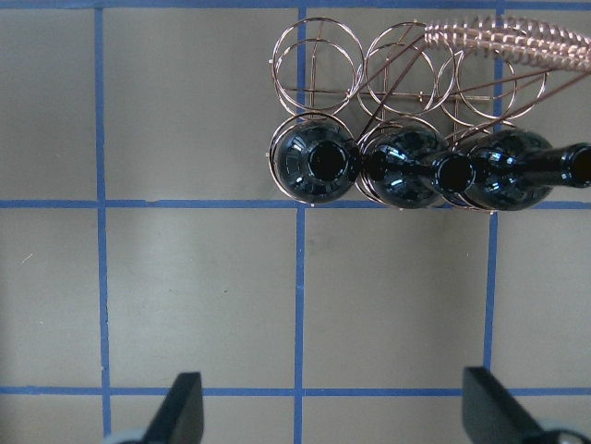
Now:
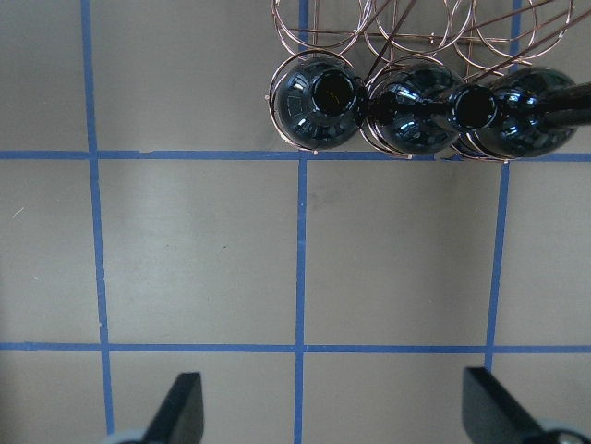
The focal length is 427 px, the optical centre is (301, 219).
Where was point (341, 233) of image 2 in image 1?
[338, 278]
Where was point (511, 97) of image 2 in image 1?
[492, 155]
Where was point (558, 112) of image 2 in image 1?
[534, 172]
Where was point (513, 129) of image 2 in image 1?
[496, 185]
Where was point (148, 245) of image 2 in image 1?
[151, 290]
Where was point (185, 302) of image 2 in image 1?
[186, 345]
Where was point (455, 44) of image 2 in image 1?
[442, 105]
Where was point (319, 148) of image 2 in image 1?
[316, 202]
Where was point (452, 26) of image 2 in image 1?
[438, 87]
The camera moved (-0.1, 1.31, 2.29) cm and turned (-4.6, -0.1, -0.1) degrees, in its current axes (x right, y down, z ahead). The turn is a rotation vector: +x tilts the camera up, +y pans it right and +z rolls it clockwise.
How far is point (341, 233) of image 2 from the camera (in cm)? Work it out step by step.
Match in image 1: (338, 278)
Lens distortion: small
With the camera's turn undone = (338, 278) rotated by (4.6, 0.1, 0.1) degrees = (338, 243)
Shift in y = 243 - 233 = 10 px
Pixels from centre = 243 - 219 = 24 px
Depth = (focal length * move down - pixels from centre * move ahead) / shift = (427 * 1.31 - 24 * 2.29) / 10 = (559.37 - 54.96) / 10 = 504.41 / 10 = 50.4 cm
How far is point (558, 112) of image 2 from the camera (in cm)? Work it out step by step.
Match in image 1: (534, 172)
Lens distortion: small
With the camera's turn undone = (534, 172) rotated by (4.6, 0.1, 0.1) degrees = (538, 137)
Shift in y = 137 - 112 = 25 px
Pixels from centre = 137 - 219 = -82 px
Depth = (focal length * move down - pixels from centre * move ahead) / shift = (427 * 1.31 - (-82) * 2.29) / 25 = (559.37 - (-187.78)) / 25 = 747.15 / 25 = 29.9 cm
